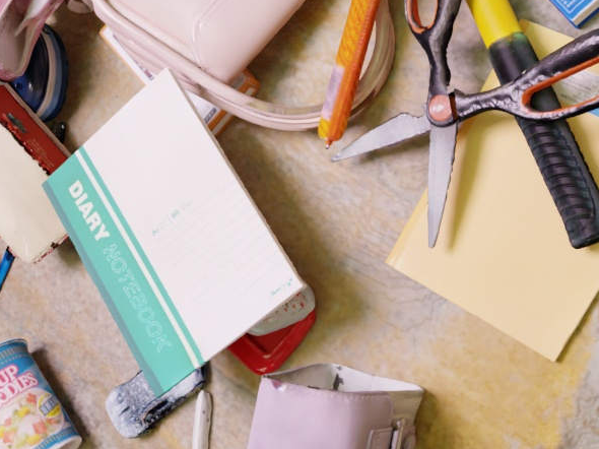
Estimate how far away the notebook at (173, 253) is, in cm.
71.2
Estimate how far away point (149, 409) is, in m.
0.793
